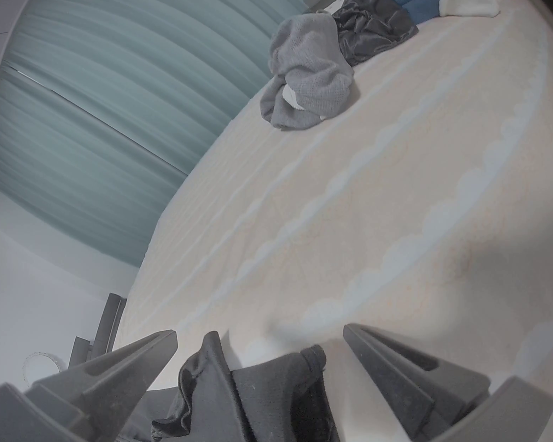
**From where the camera sits, does pixel [94, 170] lie nearer than pixel [250, 355]? (Y/N)**
N

**From where the camera sits, does pixel [357, 396] lie nearer than pixel [318, 310]? (Y/N)**
Y

**From where the camera sits, does pixel [109, 100] lie nearer than pixel [227, 186]? (Y/N)**
N

**What's the z-distance of pixel [404, 254] from the camera (cm)?**
8.7

